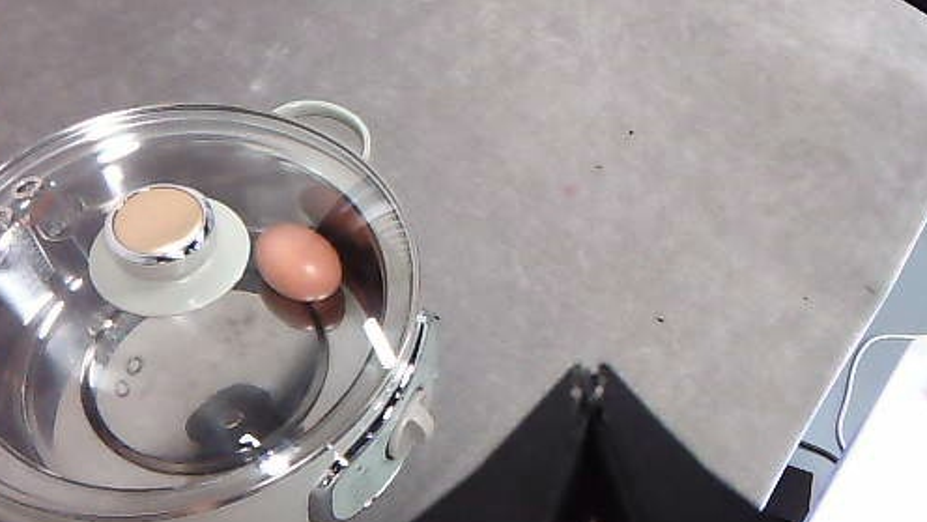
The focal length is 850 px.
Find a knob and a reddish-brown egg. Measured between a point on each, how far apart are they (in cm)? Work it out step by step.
Knob: pixel (157, 227), depth ≈ 38.8 cm
Reddish-brown egg: pixel (298, 259), depth ≈ 51.0 cm
Offset in the image plane ≈ 2.9 cm
Depth offset = 51.0 - 38.8 = 12.2 cm
Total distance = √(offset in the image plane² + depth offset²) = √(2.9² + 12.2²) = 12.5 cm
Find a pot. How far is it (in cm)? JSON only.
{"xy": [361, 474], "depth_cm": 43.7}
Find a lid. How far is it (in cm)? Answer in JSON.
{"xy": [90, 371], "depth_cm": 49.6}
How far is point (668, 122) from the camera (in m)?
0.749
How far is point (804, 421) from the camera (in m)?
0.603
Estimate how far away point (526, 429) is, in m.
0.107
